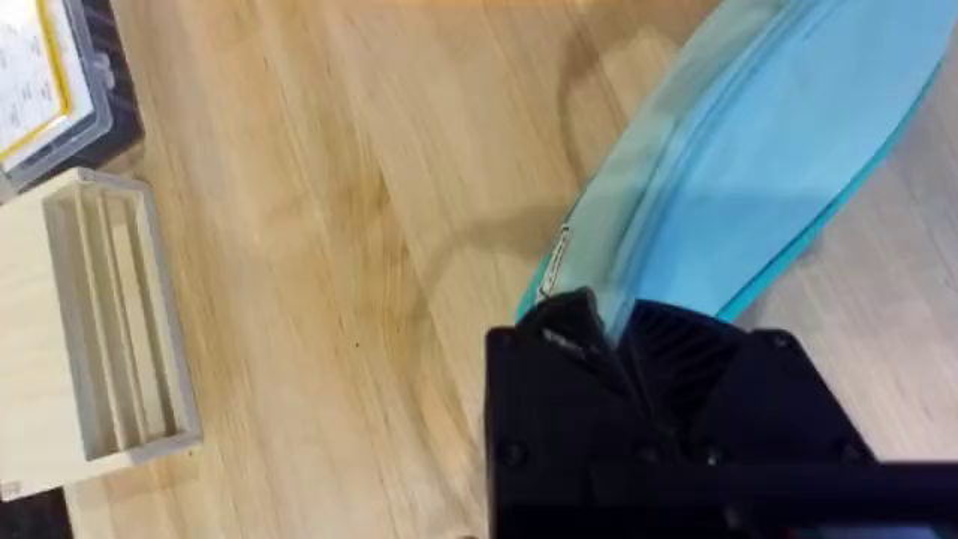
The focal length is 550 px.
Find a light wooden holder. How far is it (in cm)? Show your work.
Location: (113, 321)
Endpoints: (43, 185), (104, 474)
Size in the image = sqrt((104 - 43)^2 + (474 - 185)^2) = 295 px
Physical size ≈ 18.5 cm
Distance = focal length * physical size / size in the image = 550 * 18.5 / 295 = 34.5 cm
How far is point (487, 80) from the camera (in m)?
0.314
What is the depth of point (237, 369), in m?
0.349
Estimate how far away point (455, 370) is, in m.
0.302
